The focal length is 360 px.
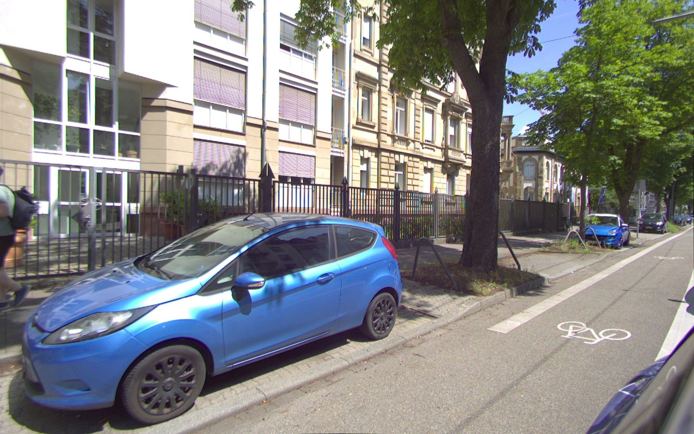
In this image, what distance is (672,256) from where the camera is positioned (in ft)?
40.7

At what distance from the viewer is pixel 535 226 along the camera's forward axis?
2191 cm

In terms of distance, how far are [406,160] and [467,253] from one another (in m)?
14.9

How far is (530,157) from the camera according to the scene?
40.4 meters

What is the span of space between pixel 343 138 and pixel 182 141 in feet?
27.0

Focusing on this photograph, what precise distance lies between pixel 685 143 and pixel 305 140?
33468 mm

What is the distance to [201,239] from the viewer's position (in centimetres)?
361

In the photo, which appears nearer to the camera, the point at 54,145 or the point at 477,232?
the point at 477,232

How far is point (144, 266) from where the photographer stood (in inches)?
137

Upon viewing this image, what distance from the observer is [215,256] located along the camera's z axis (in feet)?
10.8

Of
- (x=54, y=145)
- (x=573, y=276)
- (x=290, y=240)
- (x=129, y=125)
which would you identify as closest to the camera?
(x=290, y=240)

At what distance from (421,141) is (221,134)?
13719 mm

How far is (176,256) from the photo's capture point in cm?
338

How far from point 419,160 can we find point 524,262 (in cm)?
1357

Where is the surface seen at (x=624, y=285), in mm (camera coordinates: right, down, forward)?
(5894, 1454, 7510)

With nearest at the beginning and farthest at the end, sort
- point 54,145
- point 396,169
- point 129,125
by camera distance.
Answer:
point 54,145 → point 129,125 → point 396,169

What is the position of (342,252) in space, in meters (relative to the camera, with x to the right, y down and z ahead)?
(0.00, 0.42, 3.99)

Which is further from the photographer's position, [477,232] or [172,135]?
[172,135]

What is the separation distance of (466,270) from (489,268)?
1.67 feet

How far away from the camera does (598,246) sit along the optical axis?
13.7m

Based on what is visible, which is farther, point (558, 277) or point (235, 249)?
point (558, 277)

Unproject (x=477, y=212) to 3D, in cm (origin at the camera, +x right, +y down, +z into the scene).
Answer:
(286, -1, 759)

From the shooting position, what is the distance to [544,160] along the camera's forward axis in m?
39.9
